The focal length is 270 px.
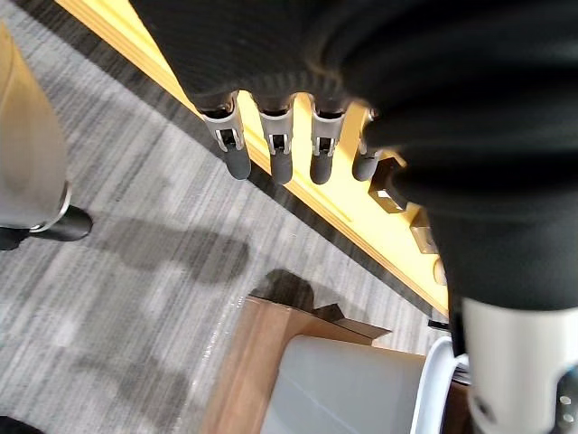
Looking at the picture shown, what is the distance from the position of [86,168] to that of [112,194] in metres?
0.059

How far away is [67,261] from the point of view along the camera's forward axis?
459mm

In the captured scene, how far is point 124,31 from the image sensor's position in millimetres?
365

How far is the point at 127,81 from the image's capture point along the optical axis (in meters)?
0.530

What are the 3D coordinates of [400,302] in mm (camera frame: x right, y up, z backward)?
(404, -309, -1088)

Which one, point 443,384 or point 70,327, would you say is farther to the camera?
point 70,327

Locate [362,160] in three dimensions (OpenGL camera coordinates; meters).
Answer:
(0.036, 0.037, -0.155)

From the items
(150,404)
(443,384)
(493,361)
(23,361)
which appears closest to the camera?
(493,361)

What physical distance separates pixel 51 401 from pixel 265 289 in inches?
16.72

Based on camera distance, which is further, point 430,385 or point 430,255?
point 430,255

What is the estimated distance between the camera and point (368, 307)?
37.62 inches

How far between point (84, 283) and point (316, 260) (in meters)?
0.545

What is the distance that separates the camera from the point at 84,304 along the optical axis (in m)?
0.468

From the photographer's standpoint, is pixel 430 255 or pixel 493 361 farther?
pixel 430 255

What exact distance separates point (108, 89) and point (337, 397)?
0.662 m

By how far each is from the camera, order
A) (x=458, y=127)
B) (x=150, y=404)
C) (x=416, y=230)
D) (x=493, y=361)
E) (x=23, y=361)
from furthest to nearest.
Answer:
1. (x=416, y=230)
2. (x=150, y=404)
3. (x=23, y=361)
4. (x=493, y=361)
5. (x=458, y=127)

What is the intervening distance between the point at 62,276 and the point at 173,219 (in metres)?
0.202

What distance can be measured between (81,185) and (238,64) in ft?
1.800

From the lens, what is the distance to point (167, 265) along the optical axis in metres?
0.550

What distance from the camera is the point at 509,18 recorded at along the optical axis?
1.54 inches

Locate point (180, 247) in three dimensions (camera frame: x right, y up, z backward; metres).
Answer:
(-0.248, -0.047, -0.567)

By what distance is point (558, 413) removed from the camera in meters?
0.071

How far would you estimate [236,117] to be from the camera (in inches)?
4.91
